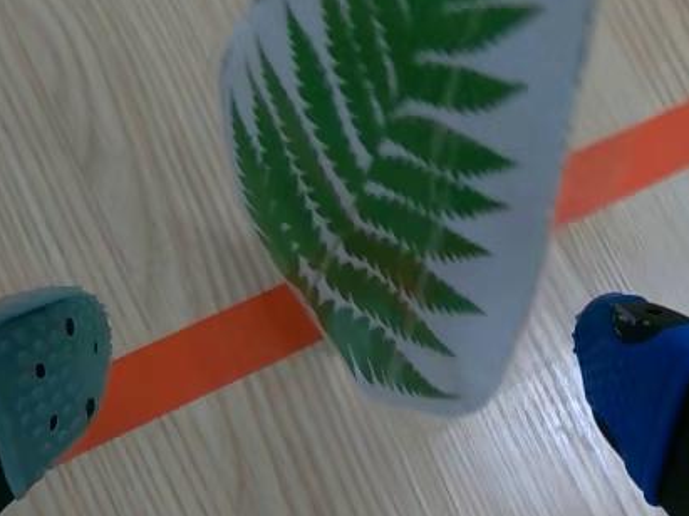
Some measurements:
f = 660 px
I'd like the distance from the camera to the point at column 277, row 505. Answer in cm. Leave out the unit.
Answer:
19
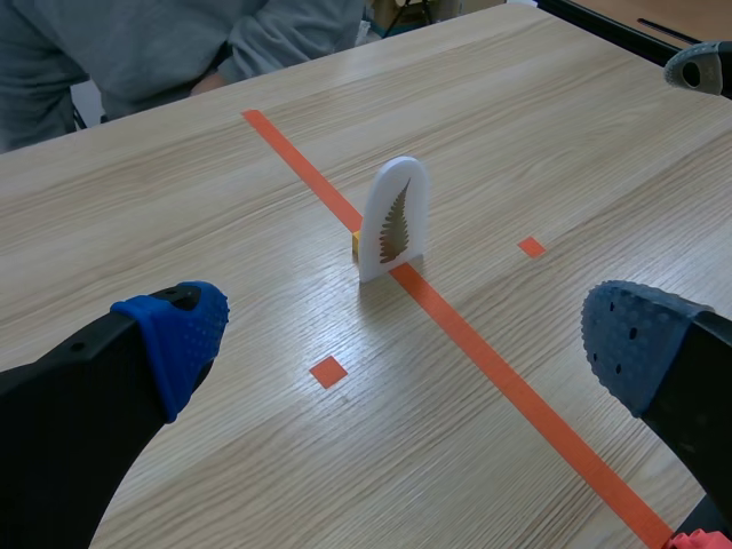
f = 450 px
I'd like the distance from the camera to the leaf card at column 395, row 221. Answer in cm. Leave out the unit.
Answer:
32
